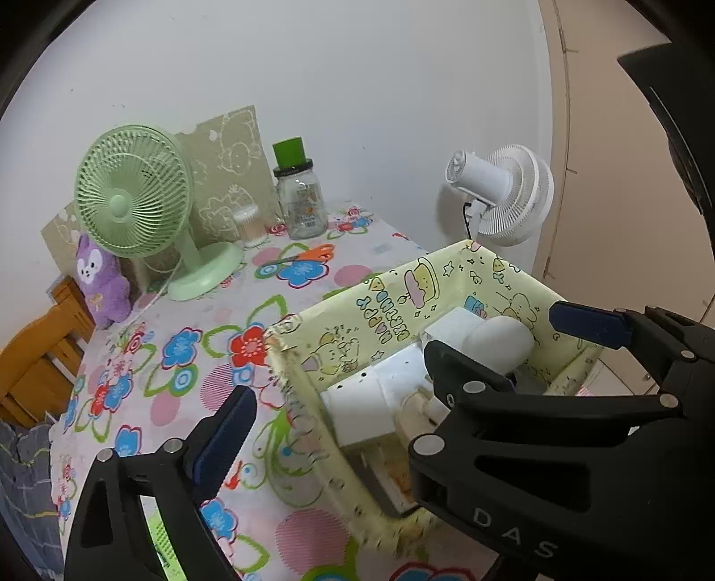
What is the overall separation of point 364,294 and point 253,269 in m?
0.314

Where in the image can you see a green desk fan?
[133,196]

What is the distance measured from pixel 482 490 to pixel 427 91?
2.582 ft

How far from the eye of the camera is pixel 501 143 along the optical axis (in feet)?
2.310

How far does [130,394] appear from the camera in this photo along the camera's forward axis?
27.3 cm

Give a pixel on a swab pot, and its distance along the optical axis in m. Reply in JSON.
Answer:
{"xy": [248, 225], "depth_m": 0.485}

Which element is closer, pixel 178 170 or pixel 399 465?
pixel 399 465

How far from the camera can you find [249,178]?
50.4 cm

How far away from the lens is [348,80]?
1.467 ft

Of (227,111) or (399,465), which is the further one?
(227,111)

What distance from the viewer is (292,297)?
0.369 metres

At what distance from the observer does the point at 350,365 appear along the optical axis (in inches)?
9.10

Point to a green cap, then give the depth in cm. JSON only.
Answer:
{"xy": [289, 153], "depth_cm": 39.2}

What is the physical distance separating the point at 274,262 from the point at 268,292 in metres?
0.085

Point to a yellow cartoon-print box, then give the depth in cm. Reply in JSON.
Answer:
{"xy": [402, 291], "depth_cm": 21.7}

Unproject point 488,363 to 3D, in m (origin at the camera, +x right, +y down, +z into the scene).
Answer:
(0.093, 0.037, 0.183)

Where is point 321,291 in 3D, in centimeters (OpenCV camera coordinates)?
(-5.3, -2.9, 36.9)

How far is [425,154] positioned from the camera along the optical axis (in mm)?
641

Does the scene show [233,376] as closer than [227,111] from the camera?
Yes

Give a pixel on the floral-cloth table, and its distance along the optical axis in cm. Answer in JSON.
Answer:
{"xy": [178, 357], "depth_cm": 31.4}

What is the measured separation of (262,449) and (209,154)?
54.3cm

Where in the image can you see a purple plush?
(96, 286)

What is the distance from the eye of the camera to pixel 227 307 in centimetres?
37.6
